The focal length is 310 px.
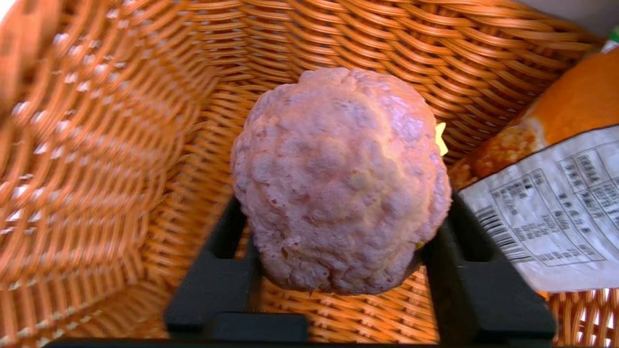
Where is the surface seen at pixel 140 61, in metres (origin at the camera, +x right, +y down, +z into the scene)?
(-0.072, -0.048, 0.131)

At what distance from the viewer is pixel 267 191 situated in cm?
8.5

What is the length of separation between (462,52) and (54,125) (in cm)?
15.8

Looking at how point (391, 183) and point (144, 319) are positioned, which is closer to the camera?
point (391, 183)

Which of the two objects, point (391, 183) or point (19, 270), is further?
point (19, 270)

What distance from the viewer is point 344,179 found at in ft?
0.255

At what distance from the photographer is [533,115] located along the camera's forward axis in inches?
4.64

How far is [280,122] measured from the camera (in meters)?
0.086

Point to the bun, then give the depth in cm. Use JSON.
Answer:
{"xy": [339, 179], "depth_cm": 7.8}

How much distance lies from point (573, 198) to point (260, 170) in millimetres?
98

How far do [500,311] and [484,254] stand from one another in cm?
2.1

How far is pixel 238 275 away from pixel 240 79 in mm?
128

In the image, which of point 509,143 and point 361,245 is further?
point 509,143

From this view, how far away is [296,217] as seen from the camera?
0.084 m

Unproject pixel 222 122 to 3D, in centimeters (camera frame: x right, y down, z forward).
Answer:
(-5.0, -3.0, 17.5)

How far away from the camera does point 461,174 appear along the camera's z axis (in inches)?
5.49

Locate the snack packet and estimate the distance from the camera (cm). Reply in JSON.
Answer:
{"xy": [552, 207], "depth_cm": 10.4}

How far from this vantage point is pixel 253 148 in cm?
9.0

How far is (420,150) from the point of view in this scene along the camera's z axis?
87mm
